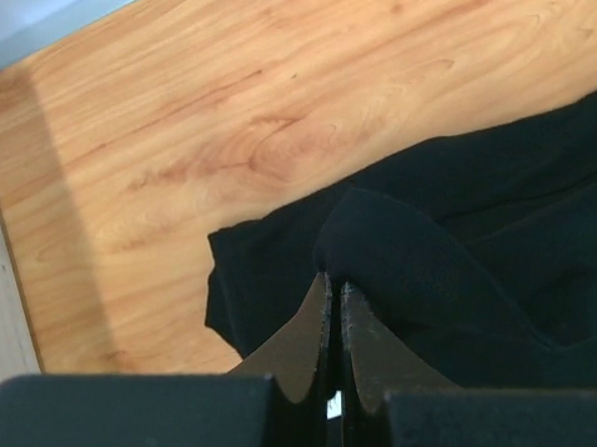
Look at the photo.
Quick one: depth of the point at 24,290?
about 35.9 centimeters
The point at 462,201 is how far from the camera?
about 29.2 centimeters
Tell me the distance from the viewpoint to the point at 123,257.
about 34.6 centimeters
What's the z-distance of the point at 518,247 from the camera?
about 27.1 centimeters
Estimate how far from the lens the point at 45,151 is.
about 37.0 centimeters
